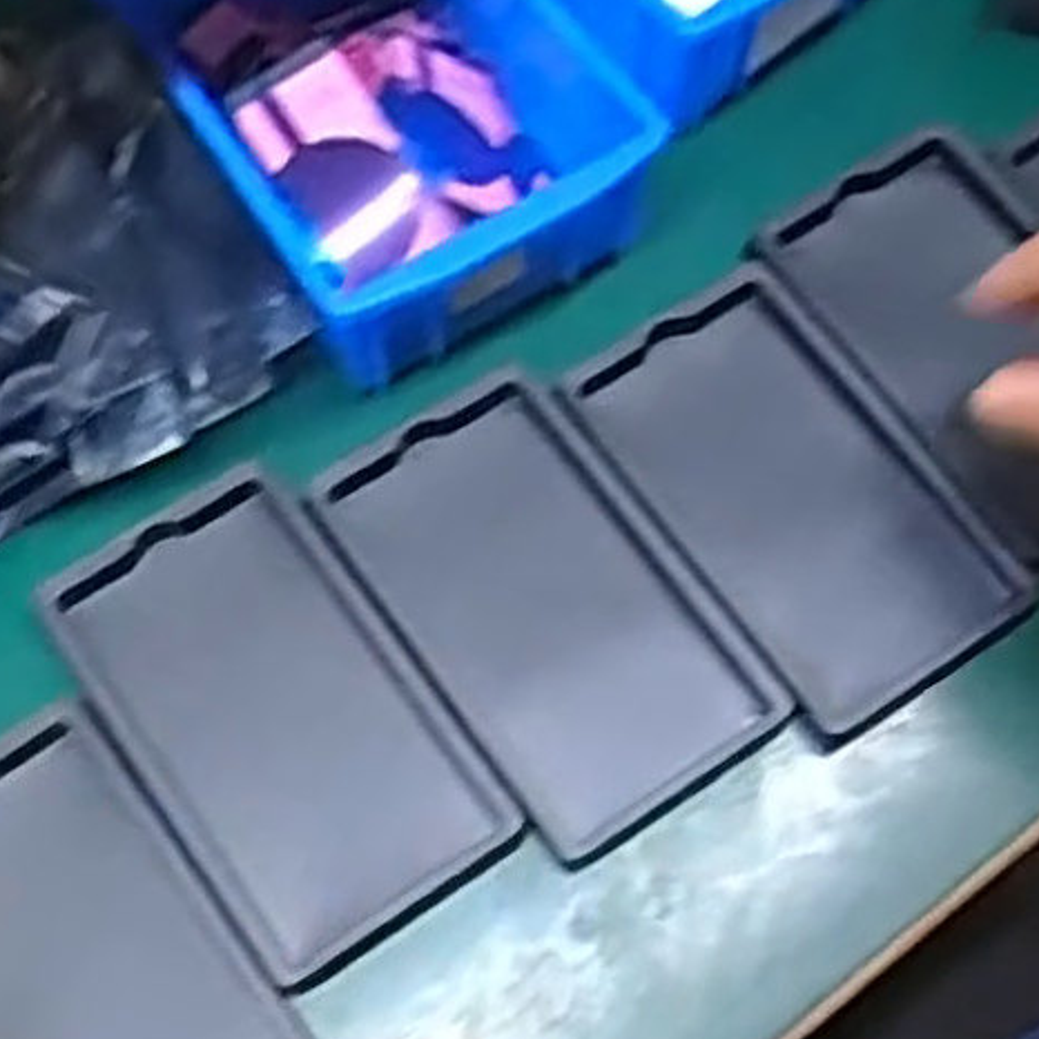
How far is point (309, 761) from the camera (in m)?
0.53
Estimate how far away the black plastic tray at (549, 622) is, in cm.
54.9
